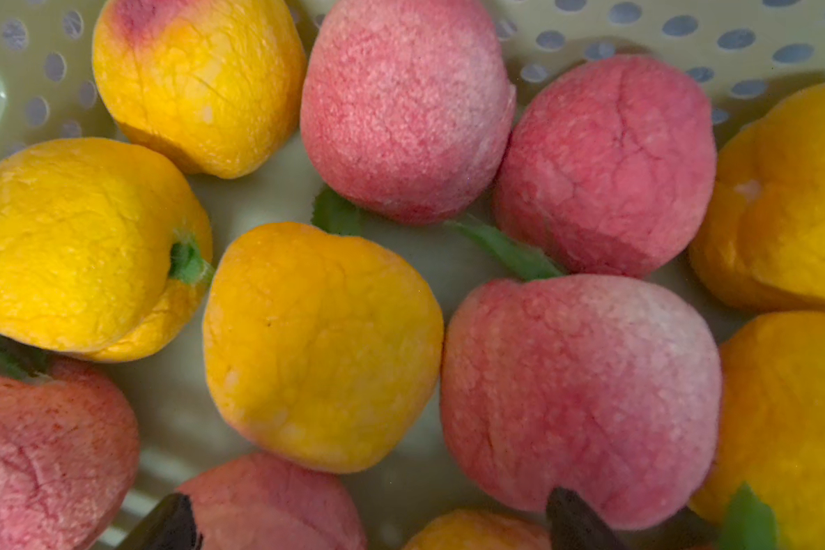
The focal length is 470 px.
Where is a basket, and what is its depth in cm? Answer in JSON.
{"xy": [772, 1], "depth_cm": 11.3}
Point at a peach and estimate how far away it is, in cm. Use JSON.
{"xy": [410, 93], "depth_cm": 11.8}
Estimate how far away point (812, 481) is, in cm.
10.3
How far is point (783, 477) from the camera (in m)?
0.105
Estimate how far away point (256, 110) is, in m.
0.137
